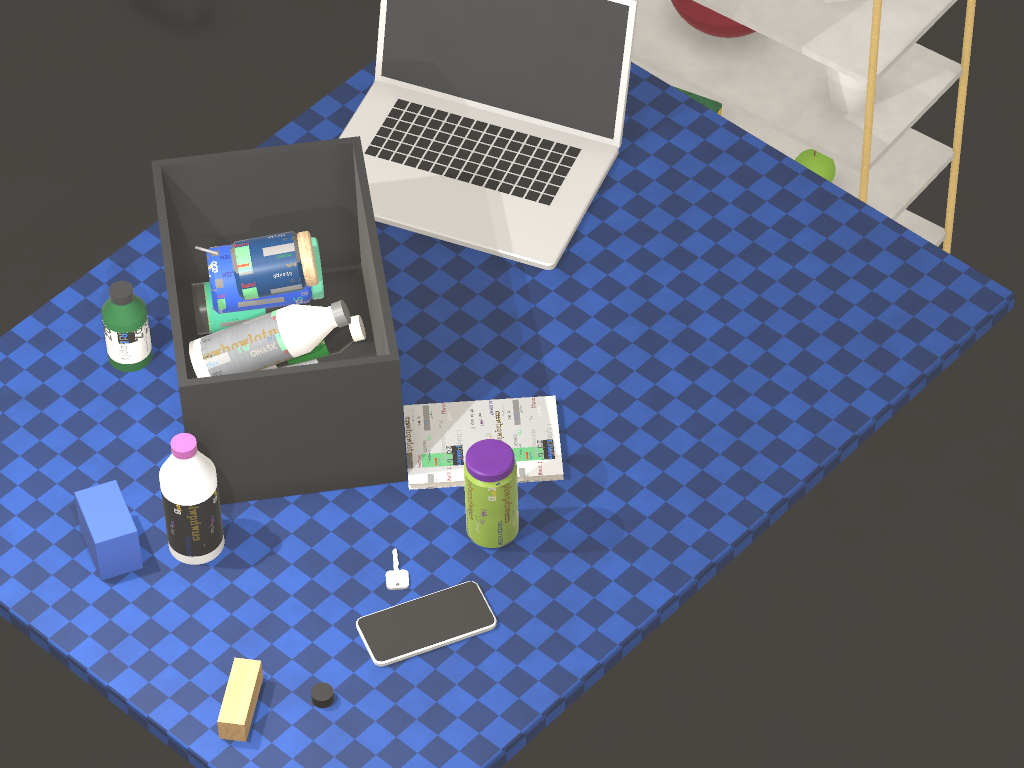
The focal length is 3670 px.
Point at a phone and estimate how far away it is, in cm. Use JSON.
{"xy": [426, 623], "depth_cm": 430.7}
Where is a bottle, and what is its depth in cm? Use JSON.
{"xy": [126, 329], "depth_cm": 453.4}
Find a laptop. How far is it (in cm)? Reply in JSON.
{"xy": [495, 119], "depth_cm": 486.6}
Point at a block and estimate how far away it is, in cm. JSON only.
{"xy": [240, 699], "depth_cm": 420.7}
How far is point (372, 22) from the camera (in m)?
6.065
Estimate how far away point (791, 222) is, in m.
4.745
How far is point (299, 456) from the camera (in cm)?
440.1
